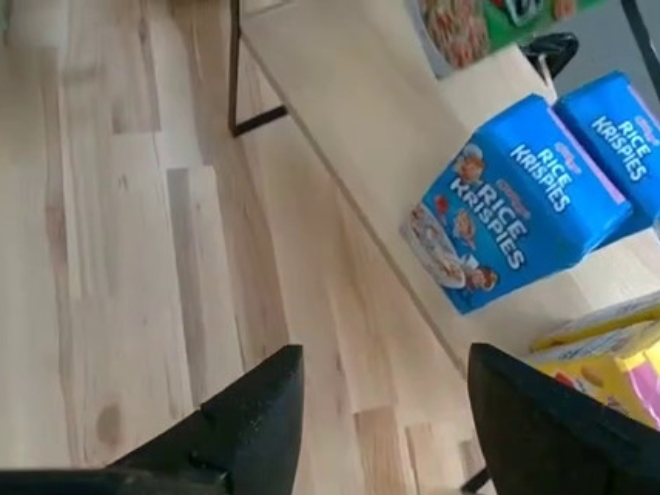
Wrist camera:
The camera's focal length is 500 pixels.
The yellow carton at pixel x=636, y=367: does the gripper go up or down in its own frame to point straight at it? Down
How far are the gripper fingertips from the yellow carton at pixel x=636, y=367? About 0.148m
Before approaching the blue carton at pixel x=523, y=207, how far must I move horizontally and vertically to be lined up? Right 0.071m, up 0.005m
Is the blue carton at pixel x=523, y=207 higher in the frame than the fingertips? Yes
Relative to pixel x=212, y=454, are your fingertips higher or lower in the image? Higher
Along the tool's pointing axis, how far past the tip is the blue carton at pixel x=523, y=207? About 0.132m
